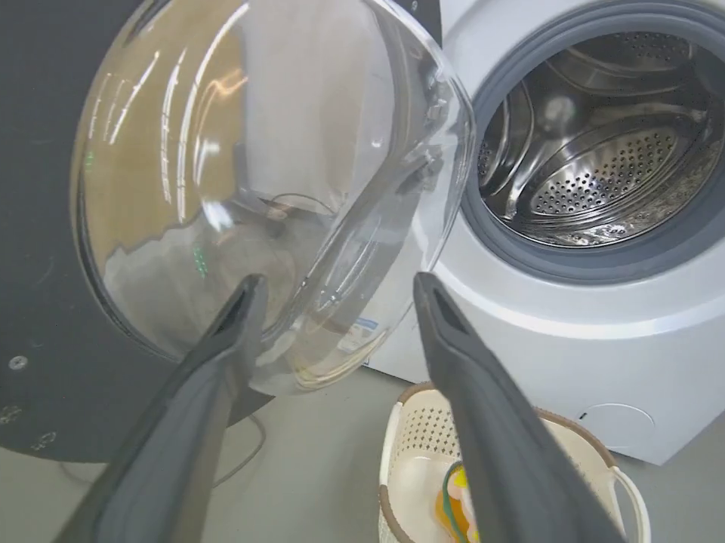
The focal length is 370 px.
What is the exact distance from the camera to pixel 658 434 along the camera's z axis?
585 mm

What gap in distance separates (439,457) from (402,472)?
65 millimetres

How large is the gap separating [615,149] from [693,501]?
24.76 inches

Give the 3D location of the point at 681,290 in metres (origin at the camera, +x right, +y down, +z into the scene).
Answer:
(0.412, 0.025, 0.477)

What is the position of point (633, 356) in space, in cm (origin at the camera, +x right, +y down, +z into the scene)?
(38.2, 12.1, 52.7)

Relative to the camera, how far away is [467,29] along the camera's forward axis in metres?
0.400

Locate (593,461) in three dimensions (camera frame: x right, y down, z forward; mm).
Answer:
(307, 254, 494)

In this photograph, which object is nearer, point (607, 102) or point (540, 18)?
point (540, 18)

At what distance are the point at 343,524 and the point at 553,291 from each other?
0.444 meters

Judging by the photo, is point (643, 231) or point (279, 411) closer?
point (643, 231)

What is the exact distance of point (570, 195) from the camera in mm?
773

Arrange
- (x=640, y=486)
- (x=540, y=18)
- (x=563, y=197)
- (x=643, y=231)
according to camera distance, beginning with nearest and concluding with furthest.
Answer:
(x=540, y=18), (x=643, y=231), (x=640, y=486), (x=563, y=197)

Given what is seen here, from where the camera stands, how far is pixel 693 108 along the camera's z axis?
0.611m

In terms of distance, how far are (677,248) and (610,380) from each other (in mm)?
220

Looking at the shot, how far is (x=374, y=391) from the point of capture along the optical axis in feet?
2.324

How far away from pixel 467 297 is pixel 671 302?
0.262 meters

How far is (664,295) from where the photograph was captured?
1.598 ft

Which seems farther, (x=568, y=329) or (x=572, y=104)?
(x=572, y=104)

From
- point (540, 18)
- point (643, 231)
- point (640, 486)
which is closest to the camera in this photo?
point (540, 18)

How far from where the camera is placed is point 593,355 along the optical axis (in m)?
0.546

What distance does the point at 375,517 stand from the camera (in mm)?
533

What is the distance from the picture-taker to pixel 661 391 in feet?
1.781

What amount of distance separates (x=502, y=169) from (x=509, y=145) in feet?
0.174
